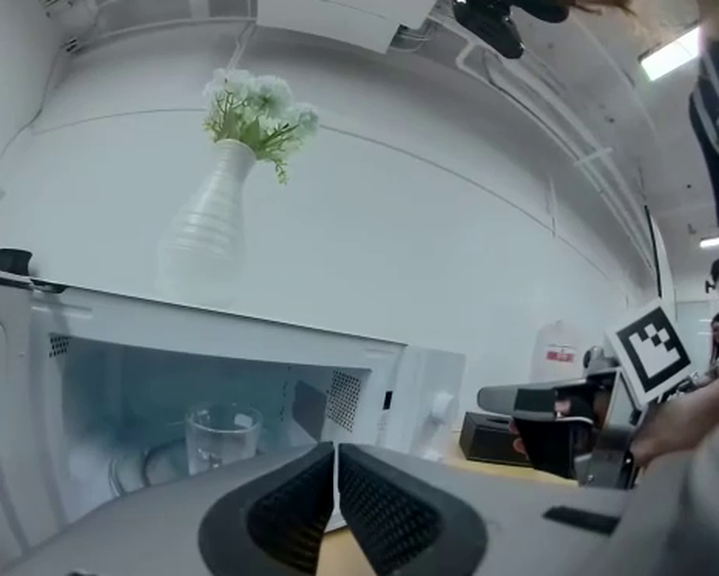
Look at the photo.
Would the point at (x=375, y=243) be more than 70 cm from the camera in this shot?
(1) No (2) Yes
(2)
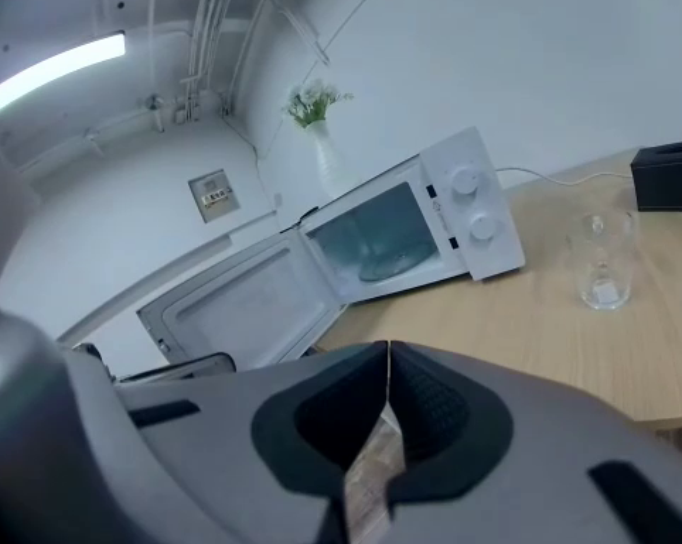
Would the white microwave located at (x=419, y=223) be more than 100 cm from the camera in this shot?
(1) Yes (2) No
(2)
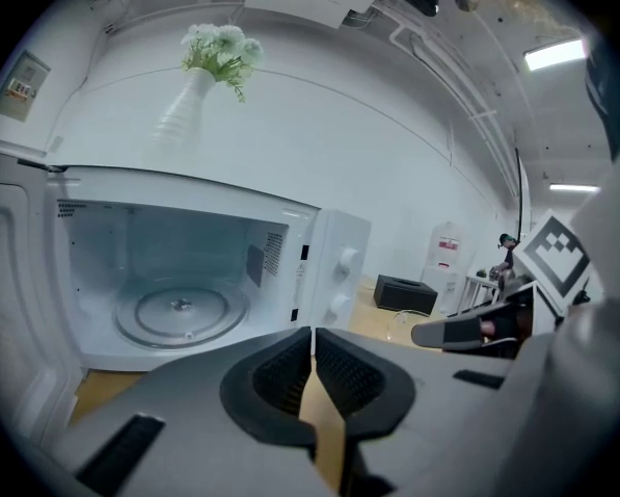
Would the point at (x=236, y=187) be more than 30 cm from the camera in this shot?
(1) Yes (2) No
(2)
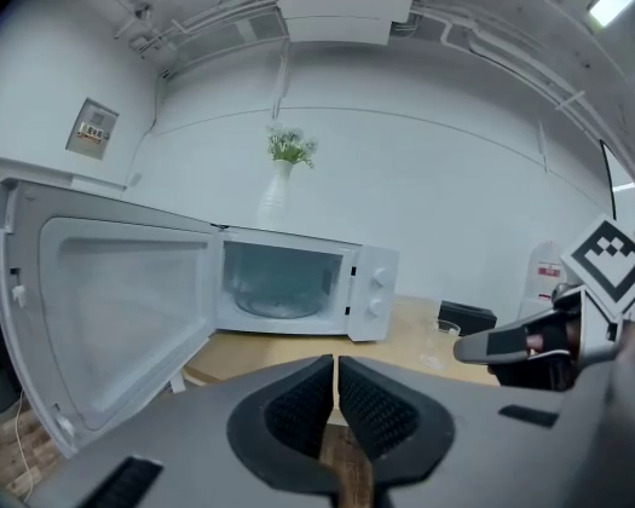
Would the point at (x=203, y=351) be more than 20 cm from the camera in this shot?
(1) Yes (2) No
(1)
